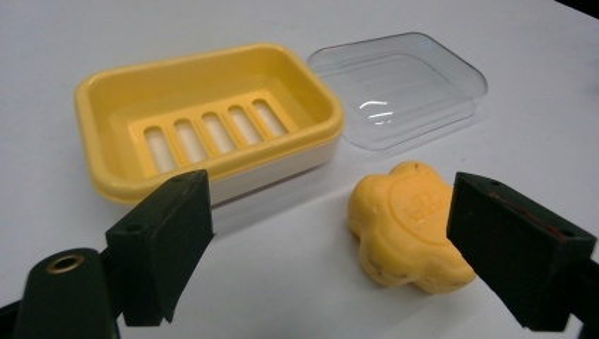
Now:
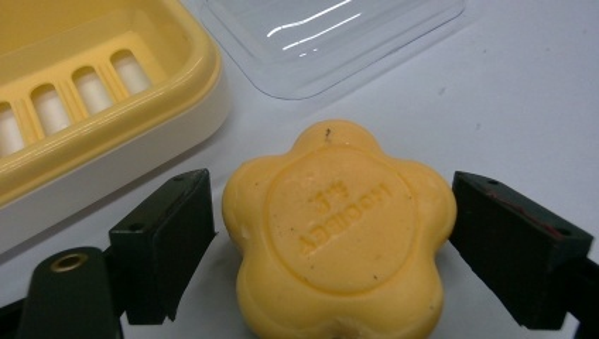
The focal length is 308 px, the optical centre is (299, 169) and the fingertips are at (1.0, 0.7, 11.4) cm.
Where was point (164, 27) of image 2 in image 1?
[298, 91]
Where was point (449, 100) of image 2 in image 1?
[468, 166]
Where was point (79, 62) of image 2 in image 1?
[233, 102]
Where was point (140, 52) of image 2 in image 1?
[272, 103]
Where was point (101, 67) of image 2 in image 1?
[248, 107]
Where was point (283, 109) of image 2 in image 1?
[363, 154]
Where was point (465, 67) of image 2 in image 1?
[477, 147]
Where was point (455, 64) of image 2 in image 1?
[471, 145]
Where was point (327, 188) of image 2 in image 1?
[420, 193]
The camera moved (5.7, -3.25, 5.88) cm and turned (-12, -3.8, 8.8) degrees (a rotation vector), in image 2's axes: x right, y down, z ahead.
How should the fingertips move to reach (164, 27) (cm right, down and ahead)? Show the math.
Match in image 1: (298, 91)
Lens distortion: small
Corrected for the turn = (298, 91) rotated by (12, 3.8, -8.8) degrees = (301, 17)
Shift in x = 301 - 164 = 137 px
Pixels from centre = 301 - 299 = 2 px
Depth = (focal length · move right - pixels from centre · move ahead) / shift = (308 · 5.7 - 2 · 5.88) / 137 = (1755.6 - 11.76) / 137 = 1743.84 / 137 = 12.7 cm
Right of the camera = (x - centre x) · depth / focal length = (164 - 299) · 12.7 / 308 = -5.6 cm
Down from the camera = (y - centre y) · depth / focal length = (27 - 169) · 12.7 / 308 = -5.9 cm
From the fingertips = (right, down, depth) - fingertips = (-5.6, -5.9, 12.7) - (1.0, 0.7, 11.4) = (-6.6, -6.6, 1.3) cm
If I closed now, would that point be between the fingertips? no
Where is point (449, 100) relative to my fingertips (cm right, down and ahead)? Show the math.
Match in image 1: (468, 166)
Lens distortion: small
Corrected for the turn = (468, 166) rotated by (12, 3.8, -8.8) degrees = (494, 69)
Shift in x = 494 - 449 = 45 px
Pixels from centre = 494 - 299 = 195 px
Depth = (focal length · move right - pixels from centre · move ahead) / shift = (308 · 5.7 - 195 · 5.88) / 45 = (1755.6 - 1146.6) / 45 = 609 / 45 = 13.5 cm
Right of the camera = (x - centre x) · depth / focal length = (449 - 299) · 13.5 / 308 = 6.6 cm
Down from the camera = (y - centre y) · depth / focal length = (100 - 169) · 13.5 / 308 = -3.0 cm
From the fingertips = (right, down, depth) - fingertips = (6.6, -3.0, 13.5) - (1.0, 0.7, 11.4) = (5.6, -3.7, 2.1) cm
If I closed now, would that point be between the fingertips? no
